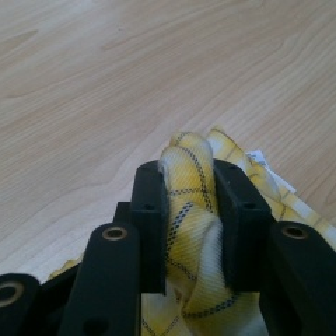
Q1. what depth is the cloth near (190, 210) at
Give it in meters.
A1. I'd say 0.084 meters.

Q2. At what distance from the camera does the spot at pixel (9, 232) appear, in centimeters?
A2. 20.1 centimeters.

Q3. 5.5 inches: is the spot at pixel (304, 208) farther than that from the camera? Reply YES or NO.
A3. YES.

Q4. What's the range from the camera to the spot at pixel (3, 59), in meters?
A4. About 0.255 meters.

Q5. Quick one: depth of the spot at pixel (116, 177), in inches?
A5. I'd say 8.9 inches.

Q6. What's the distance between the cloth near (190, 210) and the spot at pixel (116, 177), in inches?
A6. Best guess: 5.9 inches.

